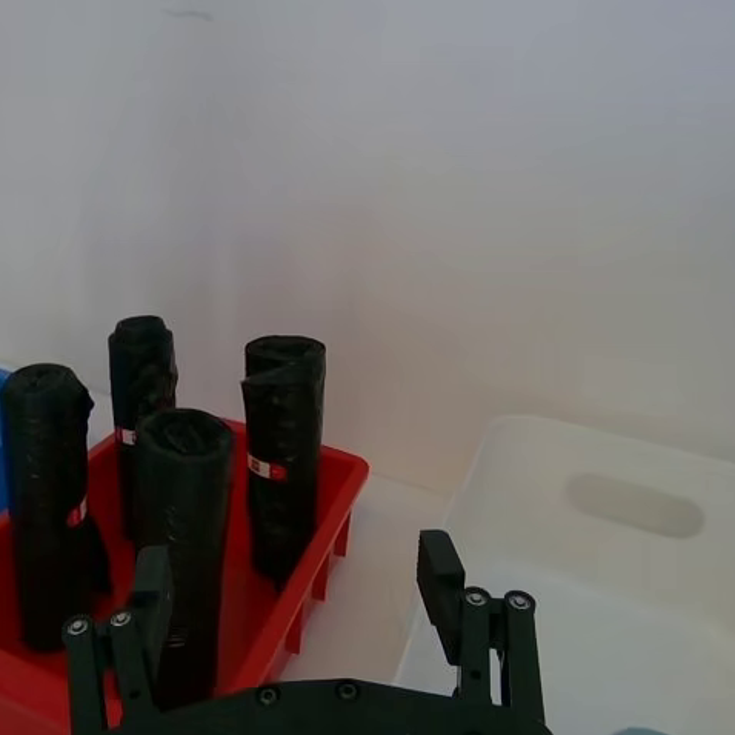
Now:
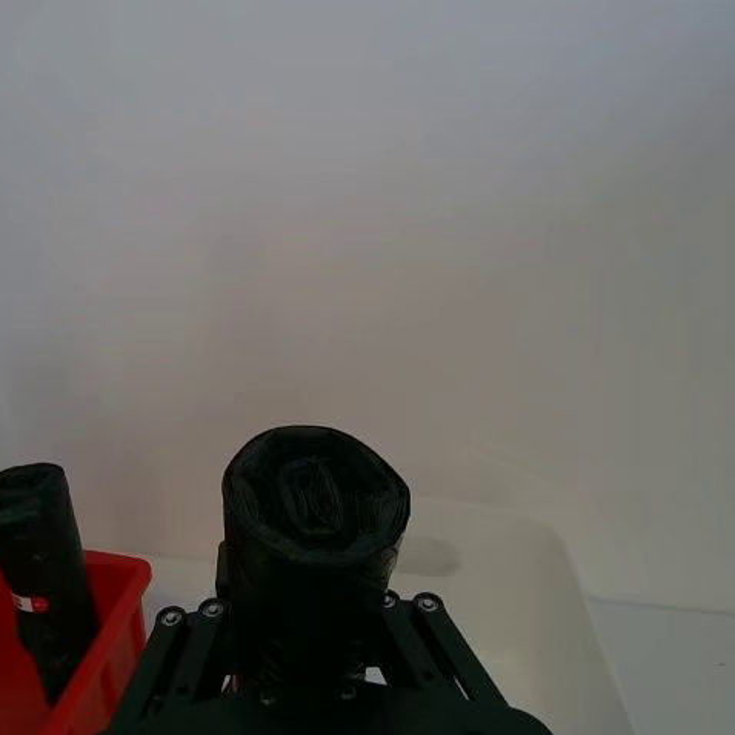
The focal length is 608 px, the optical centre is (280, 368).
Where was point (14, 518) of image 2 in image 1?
[277, 381]
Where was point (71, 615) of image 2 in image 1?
[301, 490]
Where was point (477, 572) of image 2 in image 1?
[725, 541]
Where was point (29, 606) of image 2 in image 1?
[267, 472]
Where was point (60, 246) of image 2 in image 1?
[322, 137]
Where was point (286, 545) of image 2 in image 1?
on the gripper
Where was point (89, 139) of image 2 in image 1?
[381, 25]
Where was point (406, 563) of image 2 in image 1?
[638, 516]
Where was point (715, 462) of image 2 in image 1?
out of view
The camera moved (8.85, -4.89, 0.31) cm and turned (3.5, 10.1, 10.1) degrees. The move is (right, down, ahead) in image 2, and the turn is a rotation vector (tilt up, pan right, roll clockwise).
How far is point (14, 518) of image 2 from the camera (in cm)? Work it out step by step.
Same point in image 1: (277, 381)
Lens distortion: small
Corrected for the turn = (277, 381) rotated by (-3.5, -10.1, -10.1) degrees = (175, 429)
Shift in x = 175 - 14 = 161 px
Pixels from centre = 175 - 280 = -105 px
Depth = (focal length * move right - pixels from centre * move ahead) / shift = (608 * 8.85 - (-105) * 0.31) / 161 = (5380.8 - (-32.55)) / 161 = 5413.35 / 161 = 33.6 cm
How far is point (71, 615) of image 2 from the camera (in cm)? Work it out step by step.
Same point in image 1: (301, 490)
Lens distortion: small
Corrected for the turn = (301, 490) rotated by (-3.5, -10.1, -10.1) degrees = (218, 534)
Shift in x = 218 - 71 = 147 px
Pixels from centre = 218 - 280 = -62 px
Depth = (focal length * move right - pixels from centre * move ahead) / shift = (608 * 8.85 - (-62) * 0.31) / 147 = (5380.8 - (-19.22)) / 147 = 5400.02 / 147 = 36.7 cm
